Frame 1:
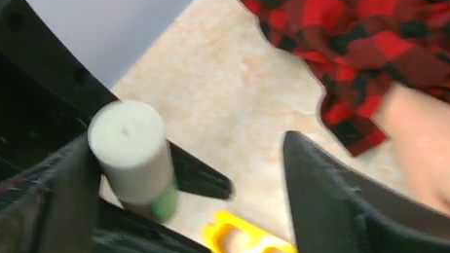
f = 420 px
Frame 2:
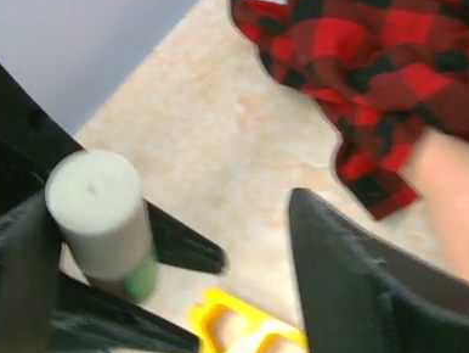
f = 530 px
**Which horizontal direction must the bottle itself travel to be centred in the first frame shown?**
right

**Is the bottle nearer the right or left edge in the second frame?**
left

